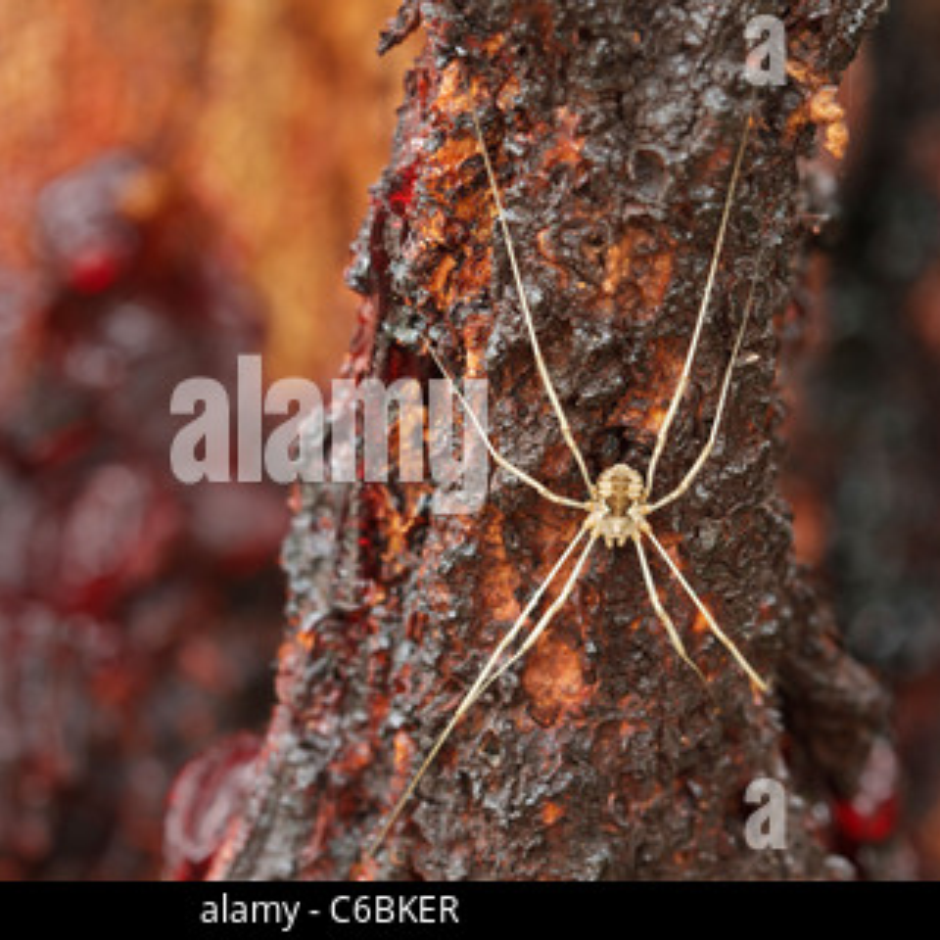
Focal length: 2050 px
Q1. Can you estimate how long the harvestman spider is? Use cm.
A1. 7cm.

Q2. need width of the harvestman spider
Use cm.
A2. 4cm.

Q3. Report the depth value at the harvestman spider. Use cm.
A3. 18cm.

